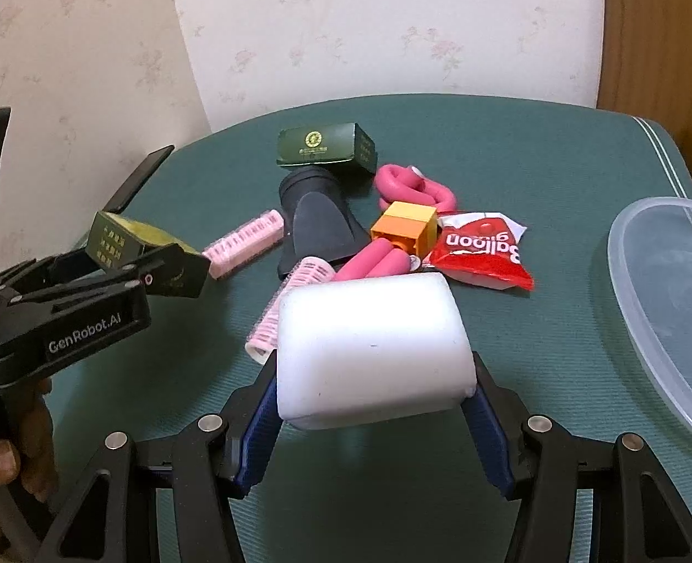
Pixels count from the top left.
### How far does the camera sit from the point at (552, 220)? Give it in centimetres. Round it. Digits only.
22

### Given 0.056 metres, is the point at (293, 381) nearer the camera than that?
No

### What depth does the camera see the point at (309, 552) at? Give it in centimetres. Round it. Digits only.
11

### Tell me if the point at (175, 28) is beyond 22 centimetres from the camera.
Yes

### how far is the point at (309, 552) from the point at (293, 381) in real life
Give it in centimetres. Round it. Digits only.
9

